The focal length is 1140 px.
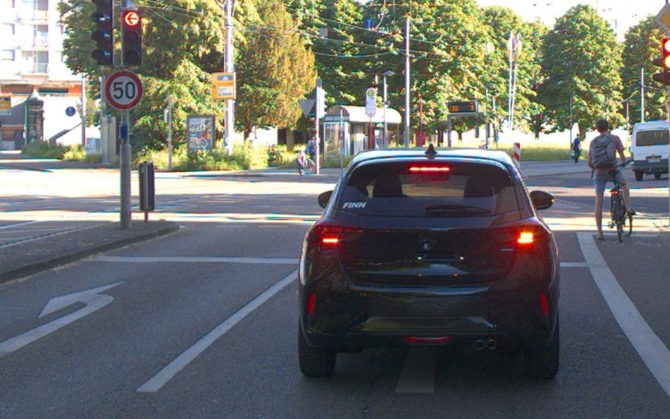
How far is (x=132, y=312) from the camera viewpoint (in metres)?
10.3

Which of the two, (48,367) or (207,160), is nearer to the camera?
(48,367)

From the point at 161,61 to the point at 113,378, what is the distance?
55311mm

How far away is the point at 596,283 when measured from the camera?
475 inches

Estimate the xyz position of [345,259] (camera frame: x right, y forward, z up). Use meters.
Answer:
(0.07, 7.06, -0.29)

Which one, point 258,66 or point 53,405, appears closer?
point 53,405

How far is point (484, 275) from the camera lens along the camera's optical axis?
22.6ft

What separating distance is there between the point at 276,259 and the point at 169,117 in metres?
47.0

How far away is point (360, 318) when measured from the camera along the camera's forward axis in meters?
7.04

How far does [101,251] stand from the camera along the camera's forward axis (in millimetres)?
15203

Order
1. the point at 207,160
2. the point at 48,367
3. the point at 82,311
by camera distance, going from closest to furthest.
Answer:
the point at 48,367
the point at 82,311
the point at 207,160

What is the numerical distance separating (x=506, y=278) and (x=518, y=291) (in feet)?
0.59

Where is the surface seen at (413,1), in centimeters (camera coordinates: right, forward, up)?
(513, 7406, 1300)

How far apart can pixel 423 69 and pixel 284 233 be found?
58.9 m

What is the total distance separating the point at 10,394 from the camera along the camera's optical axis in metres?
7.10

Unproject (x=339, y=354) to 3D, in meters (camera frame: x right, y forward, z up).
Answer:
(0.04, 7.61, -0.91)

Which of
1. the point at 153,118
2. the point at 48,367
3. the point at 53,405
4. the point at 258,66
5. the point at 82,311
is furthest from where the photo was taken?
the point at 258,66

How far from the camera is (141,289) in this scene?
468 inches

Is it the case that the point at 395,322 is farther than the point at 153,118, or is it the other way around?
the point at 153,118

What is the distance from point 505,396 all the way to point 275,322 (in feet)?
10.6

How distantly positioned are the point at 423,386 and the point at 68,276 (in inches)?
277

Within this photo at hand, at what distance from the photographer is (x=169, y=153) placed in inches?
2465

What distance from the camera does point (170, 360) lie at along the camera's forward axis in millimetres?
8118
